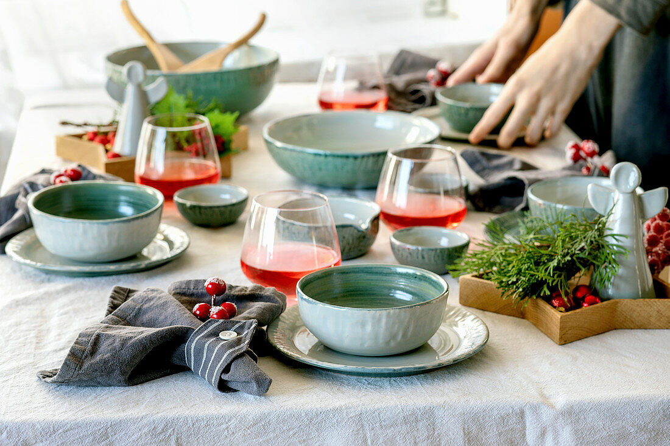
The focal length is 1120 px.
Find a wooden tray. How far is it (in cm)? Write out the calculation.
Pixel: (126, 162)
Opposite edges: (57, 154), (247, 148)
Size in pixels = √((247 - 57)² + (154 - 148)²) = 190 px
Physical size ≈ 28.5 cm
Distance = focal length × physical size / size in pixels = 1120 × 28.5 / 190 = 168.0 cm
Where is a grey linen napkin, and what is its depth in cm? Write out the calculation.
Pixel: (172, 340)
Opposite edges: (38, 374), (285, 308)
Size in pixels = √((285 - 38)² + (374 - 308)²) = 256 px
Physical size ≈ 24.6 cm
Distance = focal length × physical size / size in pixels = 1120 × 24.6 / 256 = 107.6 cm
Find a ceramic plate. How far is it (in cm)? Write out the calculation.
Pixel: (414, 361)
Opposite edges: (275, 347), (484, 344)
Size in pixels = √((484 - 275)² + (347 - 344)²) = 209 px
Physical size ≈ 20.6 cm
Distance = focal length × physical size / size in pixels = 1120 × 20.6 / 209 = 110.4 cm
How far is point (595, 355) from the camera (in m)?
1.129
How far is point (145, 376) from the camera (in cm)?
107.2
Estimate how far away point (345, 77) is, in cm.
187.1
